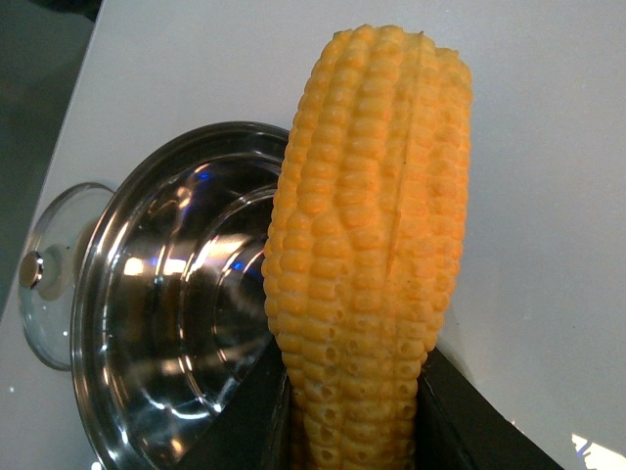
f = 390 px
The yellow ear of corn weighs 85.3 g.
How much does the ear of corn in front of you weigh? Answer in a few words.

85.3 g

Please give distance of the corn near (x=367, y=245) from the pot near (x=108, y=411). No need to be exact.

0.29 metres

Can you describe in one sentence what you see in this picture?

A yellow ear of corn is right in front of the camera between dark gripper fingers, with a shiny round metal container and a glass lid on a pale tabletop behind it.

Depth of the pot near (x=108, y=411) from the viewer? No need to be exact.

0.28 metres

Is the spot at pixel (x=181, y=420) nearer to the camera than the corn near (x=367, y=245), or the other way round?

the corn near (x=367, y=245)

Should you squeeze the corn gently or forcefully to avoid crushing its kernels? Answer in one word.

Gently

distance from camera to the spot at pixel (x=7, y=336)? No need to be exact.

0.52 metres

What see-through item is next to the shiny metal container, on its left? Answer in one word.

Lid

